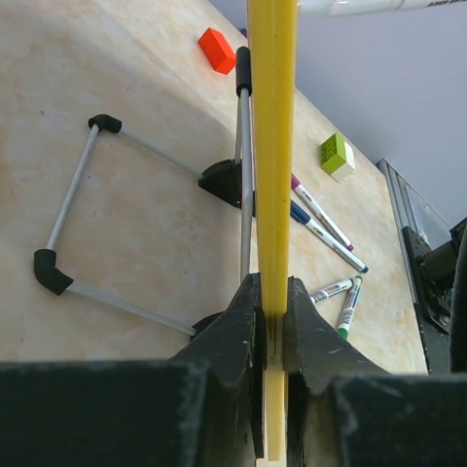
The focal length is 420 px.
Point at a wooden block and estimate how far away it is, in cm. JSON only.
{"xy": [213, 43], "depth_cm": 52.4}
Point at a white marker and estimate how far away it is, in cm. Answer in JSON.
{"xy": [350, 302], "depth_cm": 42.7}
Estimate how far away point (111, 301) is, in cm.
24.0
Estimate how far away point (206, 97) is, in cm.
46.7
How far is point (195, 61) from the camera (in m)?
0.496
